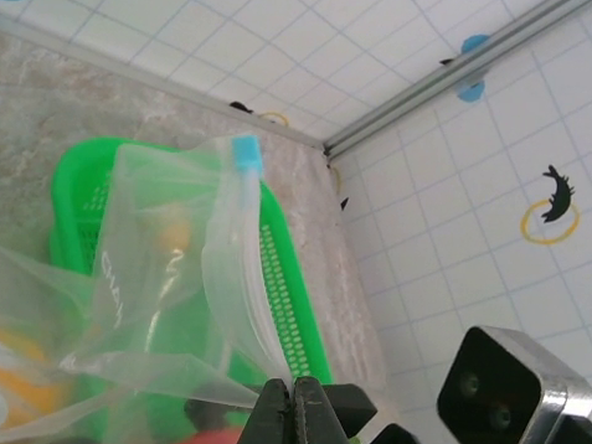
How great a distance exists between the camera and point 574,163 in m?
0.714

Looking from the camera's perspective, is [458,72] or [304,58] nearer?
[304,58]

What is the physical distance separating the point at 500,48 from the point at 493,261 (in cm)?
33.5

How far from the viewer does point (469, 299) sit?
0.783m

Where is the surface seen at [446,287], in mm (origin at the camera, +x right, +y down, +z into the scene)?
(250, 109, 811)

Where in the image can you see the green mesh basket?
[299, 297]

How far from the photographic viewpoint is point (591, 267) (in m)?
0.683

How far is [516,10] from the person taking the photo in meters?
0.747

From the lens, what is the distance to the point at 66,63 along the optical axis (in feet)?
1.780

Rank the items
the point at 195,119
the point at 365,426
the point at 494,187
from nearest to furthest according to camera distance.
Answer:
the point at 365,426, the point at 195,119, the point at 494,187

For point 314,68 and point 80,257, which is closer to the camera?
point 80,257

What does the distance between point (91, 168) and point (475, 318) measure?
2.033 feet

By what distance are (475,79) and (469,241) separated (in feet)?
0.880

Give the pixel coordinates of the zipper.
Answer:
(243, 290)

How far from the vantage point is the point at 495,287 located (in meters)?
0.761

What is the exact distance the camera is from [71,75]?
0.542m

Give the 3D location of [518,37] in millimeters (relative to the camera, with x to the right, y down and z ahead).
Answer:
(344, -285, 763)

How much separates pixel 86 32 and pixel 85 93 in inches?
3.61

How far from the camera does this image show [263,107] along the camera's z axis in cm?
81.9

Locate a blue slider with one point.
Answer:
[246,154]

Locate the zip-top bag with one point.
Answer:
(156, 253)
